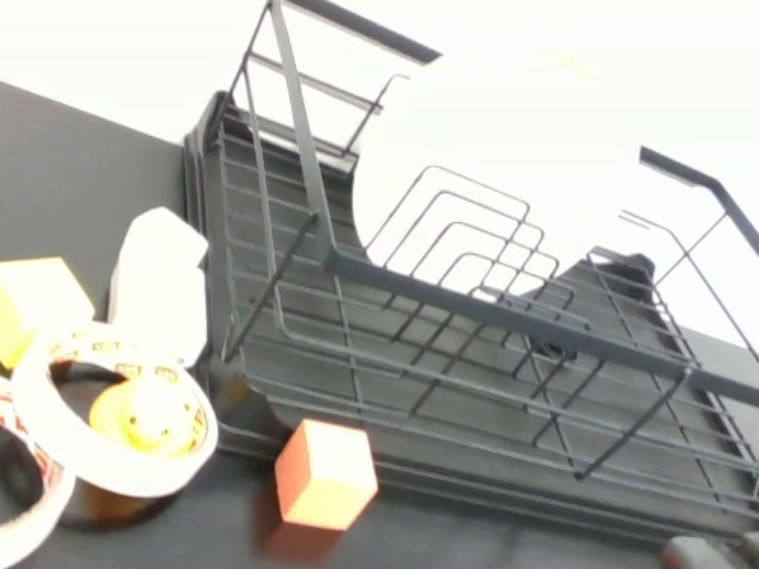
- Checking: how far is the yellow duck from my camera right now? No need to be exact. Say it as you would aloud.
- forty centimetres
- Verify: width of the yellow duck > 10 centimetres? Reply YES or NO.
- NO
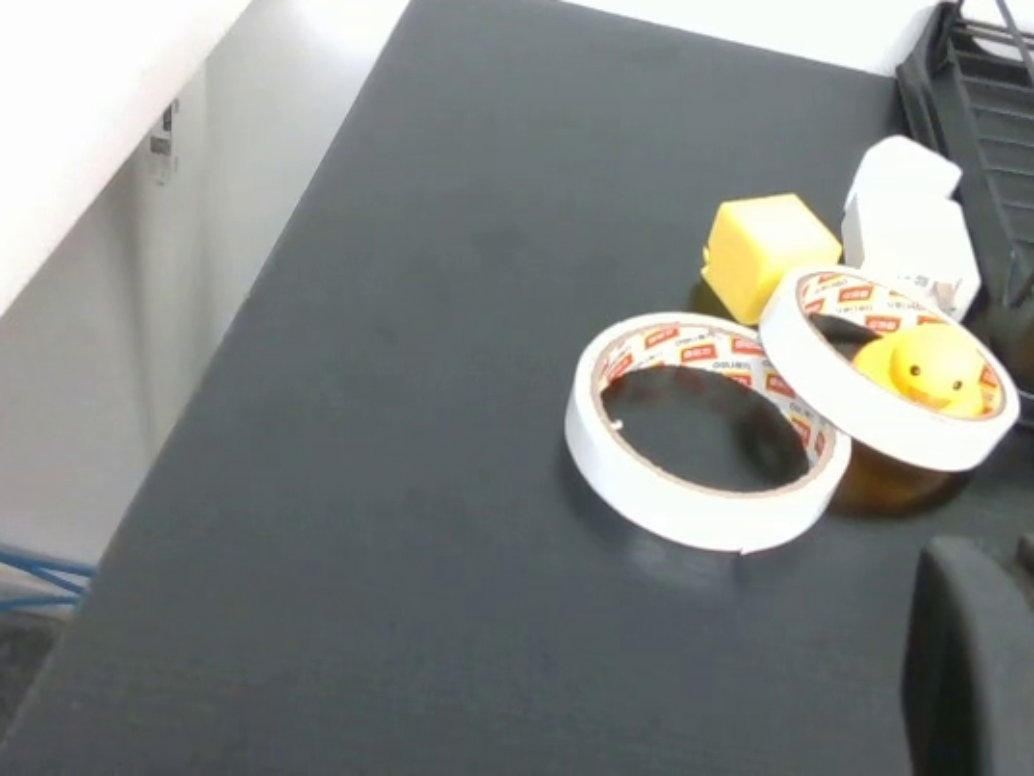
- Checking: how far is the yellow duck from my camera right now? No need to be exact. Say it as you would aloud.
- thirty-nine centimetres
